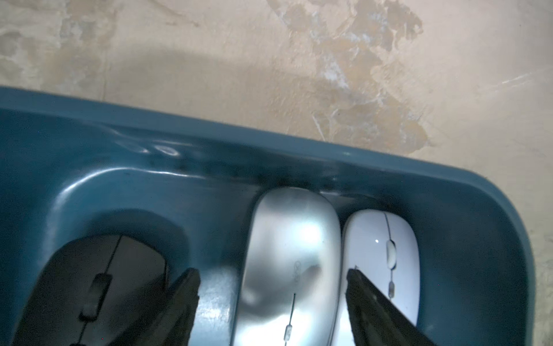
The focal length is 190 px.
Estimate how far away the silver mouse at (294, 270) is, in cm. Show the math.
Real size ≈ 5.5 cm
Edge pixels: (244, 264), (340, 277)
Size in the image = sqrt((340 - 244)^2 + (277 - 264)^2) = 97 px
Distance from the camera = focal length * real size / size in the image = 190 * 5.5 / 97 = 10.8 cm
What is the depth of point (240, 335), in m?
0.098
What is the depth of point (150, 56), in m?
0.118
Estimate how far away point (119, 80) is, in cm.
11.5
